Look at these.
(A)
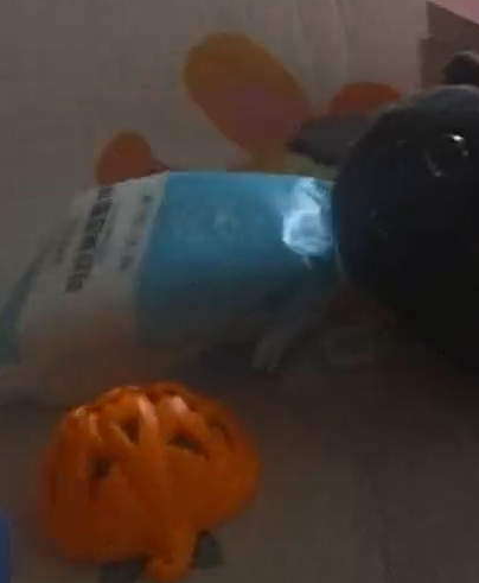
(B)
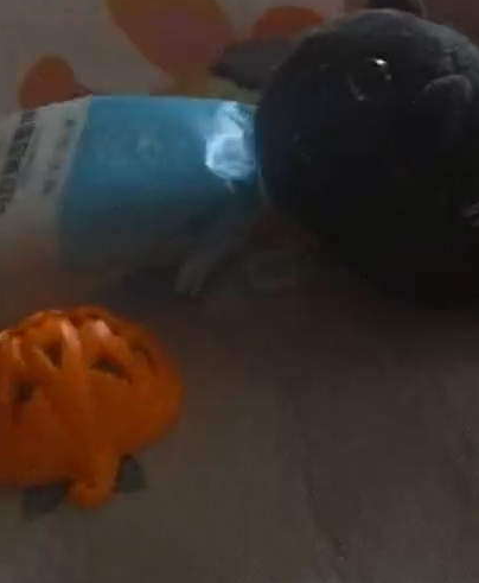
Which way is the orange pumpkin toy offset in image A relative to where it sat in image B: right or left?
right
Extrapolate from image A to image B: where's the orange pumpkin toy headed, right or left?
left
